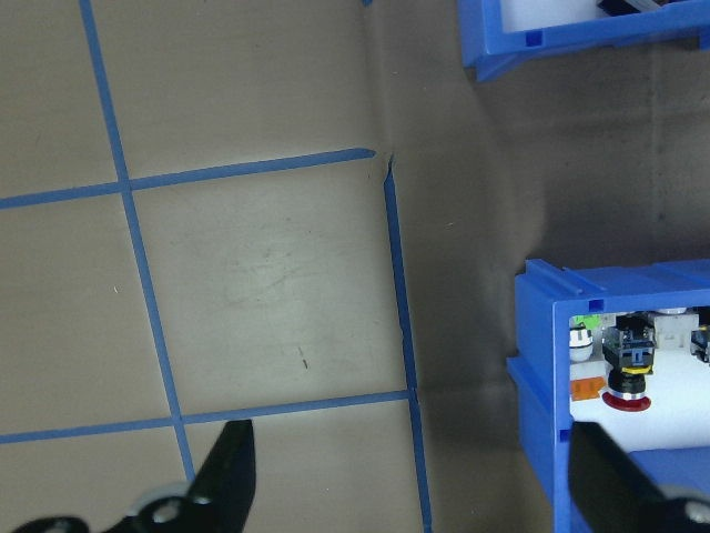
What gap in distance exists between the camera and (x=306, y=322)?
460 mm

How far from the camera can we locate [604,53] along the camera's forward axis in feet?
1.336

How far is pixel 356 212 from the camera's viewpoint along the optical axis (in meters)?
0.437

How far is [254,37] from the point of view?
409 millimetres

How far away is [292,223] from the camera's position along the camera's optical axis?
440mm

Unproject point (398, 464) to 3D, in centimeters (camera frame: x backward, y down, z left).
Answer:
(-48.9, 18.8, -3.7)

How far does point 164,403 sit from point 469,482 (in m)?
0.299

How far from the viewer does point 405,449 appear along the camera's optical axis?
486 mm

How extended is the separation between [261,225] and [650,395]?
381mm

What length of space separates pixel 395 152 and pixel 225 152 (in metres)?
0.142

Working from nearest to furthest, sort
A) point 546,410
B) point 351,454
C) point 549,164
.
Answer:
point 546,410, point 549,164, point 351,454

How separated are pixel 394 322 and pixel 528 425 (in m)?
0.146

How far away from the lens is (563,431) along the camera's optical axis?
0.357 meters

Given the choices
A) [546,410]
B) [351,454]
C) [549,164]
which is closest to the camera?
[546,410]

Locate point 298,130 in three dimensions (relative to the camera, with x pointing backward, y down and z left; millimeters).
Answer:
(-423, -113, 50)

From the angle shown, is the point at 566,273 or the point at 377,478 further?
the point at 377,478

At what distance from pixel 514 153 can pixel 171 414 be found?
15.24 inches

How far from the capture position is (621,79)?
1.348ft

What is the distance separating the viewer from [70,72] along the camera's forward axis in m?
0.416

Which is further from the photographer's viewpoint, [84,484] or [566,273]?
[84,484]

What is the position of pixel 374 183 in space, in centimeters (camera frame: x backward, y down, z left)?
(-43.2, -7.0, -1.2)

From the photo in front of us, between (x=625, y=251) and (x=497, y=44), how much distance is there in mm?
231
